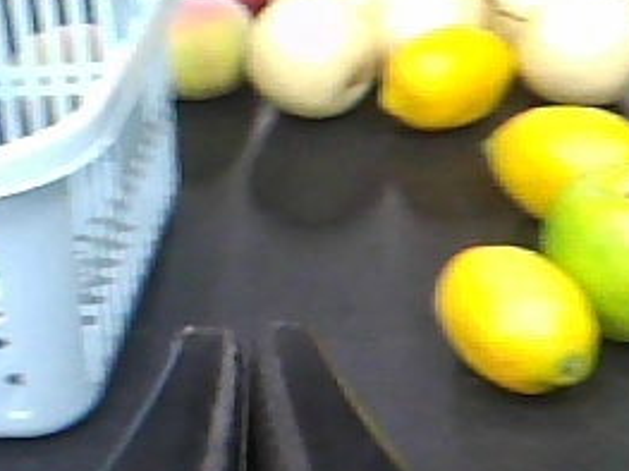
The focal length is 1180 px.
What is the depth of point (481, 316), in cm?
50.7
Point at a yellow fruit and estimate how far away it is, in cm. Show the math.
Location: (520, 323)
Edges: (453, 256), (578, 381)
Span in pixels = √((578 - 453)² + (381 - 256)²) = 177 px
Physical span ≈ 7.8 cm
Depth = focal length × physical span / span in pixels = 1180 × 7.8 / 177 = 52.0 cm
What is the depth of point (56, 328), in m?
0.496
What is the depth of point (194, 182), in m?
0.735
